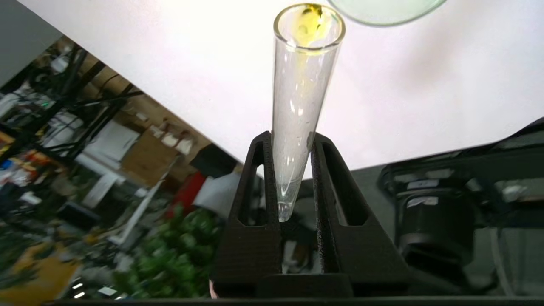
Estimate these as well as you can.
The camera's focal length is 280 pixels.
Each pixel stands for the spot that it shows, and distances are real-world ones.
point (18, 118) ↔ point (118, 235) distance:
1.25 m
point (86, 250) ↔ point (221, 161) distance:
1.46 m
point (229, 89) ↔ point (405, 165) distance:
0.26 m
